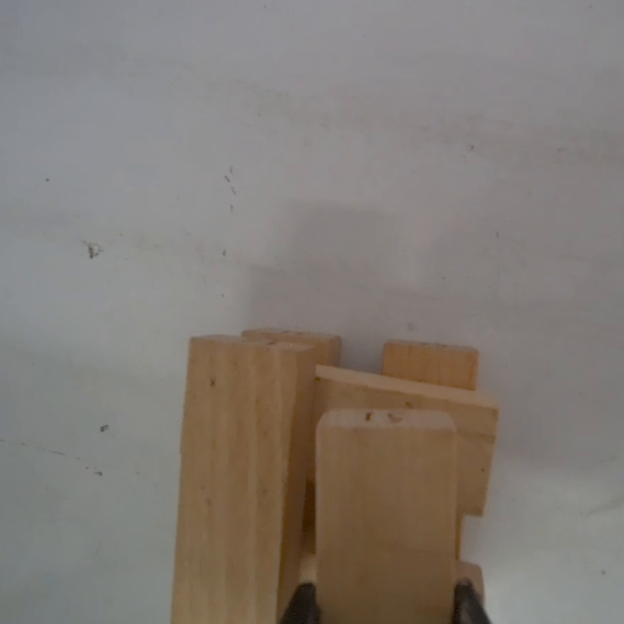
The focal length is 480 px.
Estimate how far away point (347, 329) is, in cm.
13.9
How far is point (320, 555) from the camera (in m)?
0.084
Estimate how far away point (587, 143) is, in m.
0.127
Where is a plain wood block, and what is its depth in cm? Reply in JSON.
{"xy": [385, 452], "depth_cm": 8.4}
